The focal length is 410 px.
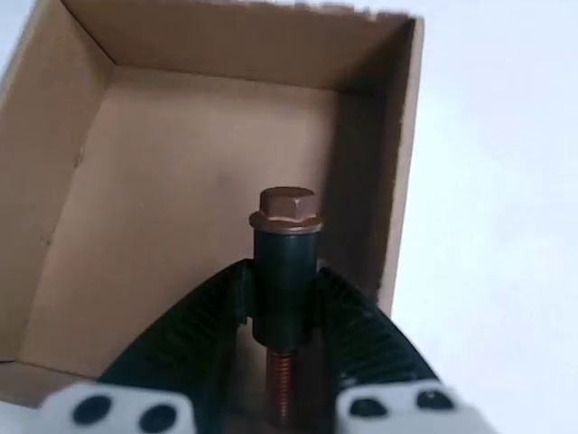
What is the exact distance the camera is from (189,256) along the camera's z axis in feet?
0.603

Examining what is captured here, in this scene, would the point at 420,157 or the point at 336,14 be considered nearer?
the point at 336,14

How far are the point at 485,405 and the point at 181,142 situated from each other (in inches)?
6.92

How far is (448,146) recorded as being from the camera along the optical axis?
0.191 meters

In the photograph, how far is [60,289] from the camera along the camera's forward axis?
0.184 meters

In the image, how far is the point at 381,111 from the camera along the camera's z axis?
19.5 cm

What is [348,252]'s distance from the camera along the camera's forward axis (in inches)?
6.98

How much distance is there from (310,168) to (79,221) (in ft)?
0.368

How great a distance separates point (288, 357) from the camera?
134 mm

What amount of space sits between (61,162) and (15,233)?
40 mm

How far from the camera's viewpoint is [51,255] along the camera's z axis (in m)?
0.190

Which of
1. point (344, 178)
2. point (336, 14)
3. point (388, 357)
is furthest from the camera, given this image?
point (344, 178)

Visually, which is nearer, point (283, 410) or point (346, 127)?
point (283, 410)

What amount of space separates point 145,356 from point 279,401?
6.3cm

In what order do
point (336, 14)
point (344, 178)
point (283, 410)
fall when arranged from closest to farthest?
1. point (283, 410)
2. point (336, 14)
3. point (344, 178)

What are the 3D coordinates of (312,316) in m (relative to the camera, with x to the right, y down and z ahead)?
(0.005, 0.032, 0.131)

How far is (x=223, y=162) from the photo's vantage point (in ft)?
0.644

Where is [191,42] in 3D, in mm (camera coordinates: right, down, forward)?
(-50, -82, 192)

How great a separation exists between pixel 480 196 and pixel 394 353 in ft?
0.376

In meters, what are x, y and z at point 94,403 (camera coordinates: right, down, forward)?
(-0.037, 0.034, 0.074)

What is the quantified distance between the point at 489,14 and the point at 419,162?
9.1 cm

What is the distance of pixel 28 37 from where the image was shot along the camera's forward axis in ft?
0.551

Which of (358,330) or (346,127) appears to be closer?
(358,330)
